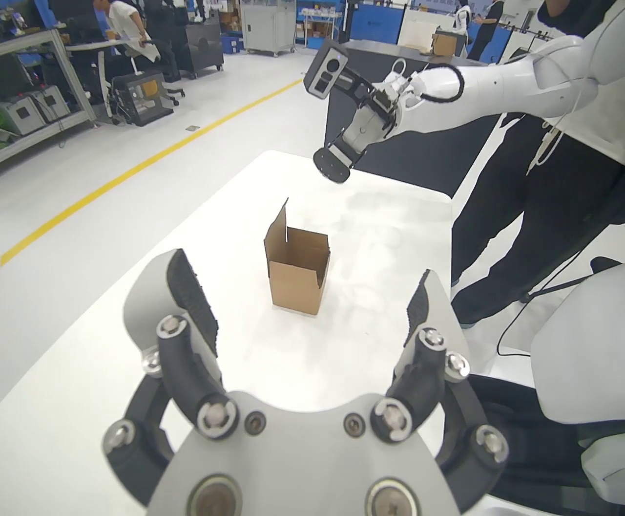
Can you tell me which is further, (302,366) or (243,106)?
(243,106)

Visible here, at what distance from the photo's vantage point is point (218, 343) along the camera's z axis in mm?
376

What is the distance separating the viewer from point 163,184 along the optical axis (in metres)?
1.71

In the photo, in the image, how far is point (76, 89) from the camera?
6.646 ft

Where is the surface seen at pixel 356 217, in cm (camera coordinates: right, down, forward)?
(12.9, -10.8, 58.1)

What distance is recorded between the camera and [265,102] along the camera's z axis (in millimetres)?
2918

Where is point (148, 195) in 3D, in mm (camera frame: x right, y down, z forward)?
(-1119, -463, 1625)

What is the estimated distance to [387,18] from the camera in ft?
17.81

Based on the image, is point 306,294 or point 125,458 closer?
point 125,458

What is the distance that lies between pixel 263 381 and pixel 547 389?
0.41 meters

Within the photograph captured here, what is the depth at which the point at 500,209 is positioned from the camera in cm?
78.1

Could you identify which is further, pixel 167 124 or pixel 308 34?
pixel 308 34

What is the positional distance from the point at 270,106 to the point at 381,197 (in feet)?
9.38

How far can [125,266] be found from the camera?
125.6 cm

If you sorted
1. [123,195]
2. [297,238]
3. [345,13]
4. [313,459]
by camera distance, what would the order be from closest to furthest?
[313,459]
[297,238]
[123,195]
[345,13]

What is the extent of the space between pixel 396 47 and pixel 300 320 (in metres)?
1.40

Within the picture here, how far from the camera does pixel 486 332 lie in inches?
44.67

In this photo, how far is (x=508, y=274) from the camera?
30.32 inches

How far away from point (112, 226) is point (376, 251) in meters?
1.67

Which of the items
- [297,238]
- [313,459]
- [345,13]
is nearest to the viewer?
[313,459]

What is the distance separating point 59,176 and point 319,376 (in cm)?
257.9

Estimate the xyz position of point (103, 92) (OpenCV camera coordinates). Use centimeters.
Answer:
(-202.2, -169.1, 215.1)

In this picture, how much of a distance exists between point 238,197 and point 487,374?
2.899ft
